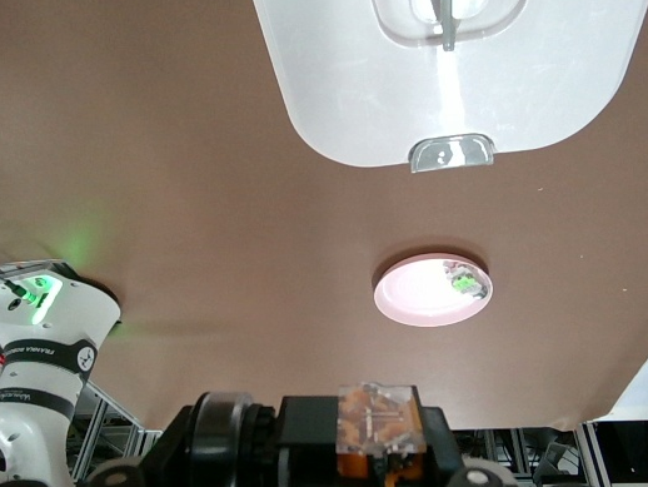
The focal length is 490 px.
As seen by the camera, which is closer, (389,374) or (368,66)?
(368,66)

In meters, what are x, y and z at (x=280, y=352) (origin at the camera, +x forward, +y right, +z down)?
(0.966, -0.086, 0.218)

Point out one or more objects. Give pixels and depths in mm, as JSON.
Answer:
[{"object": "switch", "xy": [378, 417], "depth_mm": 132}]

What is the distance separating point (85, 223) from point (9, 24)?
0.938 feet

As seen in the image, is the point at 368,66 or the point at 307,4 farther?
the point at 368,66

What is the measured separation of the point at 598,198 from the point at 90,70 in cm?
61.8

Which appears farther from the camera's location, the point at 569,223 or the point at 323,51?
the point at 569,223

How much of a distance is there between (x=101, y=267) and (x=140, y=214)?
6.24 inches

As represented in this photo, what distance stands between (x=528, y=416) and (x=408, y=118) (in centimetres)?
107.1

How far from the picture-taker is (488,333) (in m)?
0.88

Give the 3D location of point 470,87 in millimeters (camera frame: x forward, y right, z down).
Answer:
(337, 103, -109)

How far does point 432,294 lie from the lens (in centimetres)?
78.2

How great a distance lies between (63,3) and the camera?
1.526ft

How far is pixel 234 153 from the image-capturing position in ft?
1.94

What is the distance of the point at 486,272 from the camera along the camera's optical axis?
73.9 cm

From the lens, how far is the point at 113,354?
3.297ft

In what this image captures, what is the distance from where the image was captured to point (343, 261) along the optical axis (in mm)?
737

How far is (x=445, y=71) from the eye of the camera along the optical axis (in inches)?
12.97
